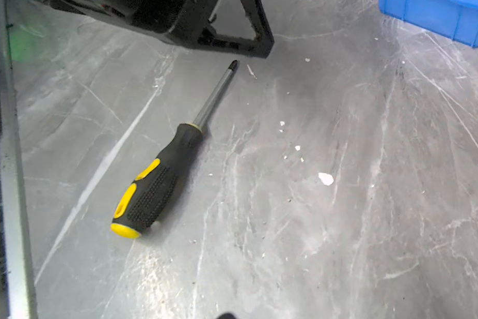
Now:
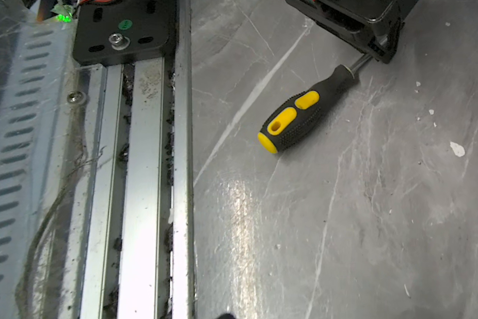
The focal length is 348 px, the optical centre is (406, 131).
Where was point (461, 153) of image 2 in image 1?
[329, 181]
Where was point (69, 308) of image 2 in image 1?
out of view
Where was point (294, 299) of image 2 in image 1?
out of view
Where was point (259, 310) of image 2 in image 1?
out of view
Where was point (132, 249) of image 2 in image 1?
out of view
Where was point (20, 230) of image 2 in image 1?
out of view
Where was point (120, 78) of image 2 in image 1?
out of view
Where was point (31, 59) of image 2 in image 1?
out of view
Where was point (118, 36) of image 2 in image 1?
out of view
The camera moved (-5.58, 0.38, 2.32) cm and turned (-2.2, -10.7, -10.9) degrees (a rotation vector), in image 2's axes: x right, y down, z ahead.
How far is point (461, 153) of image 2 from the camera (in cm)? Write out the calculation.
In image 1: (329, 181)
Lens distortion: small
Without the rotation = (329, 181) rotated by (2.2, 10.7, 10.9) degrees = (388, 157)
Shift in x = 388 - 461 = -73 px
Pixels from centre = 388 - 406 = -18 px
Depth = (focal length · move right - pixels from centre · move ahead) / shift = (348 · (-5.58) - (-18) · 2.32) / (-73) = (-1941.84 - (-41.76)) / (-73) = -1900.08 / (-73) = 26.0 cm
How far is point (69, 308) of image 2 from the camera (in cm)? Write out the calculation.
In image 1: out of view, so can't triangulate
Estimated depth ≈ 20.5 cm
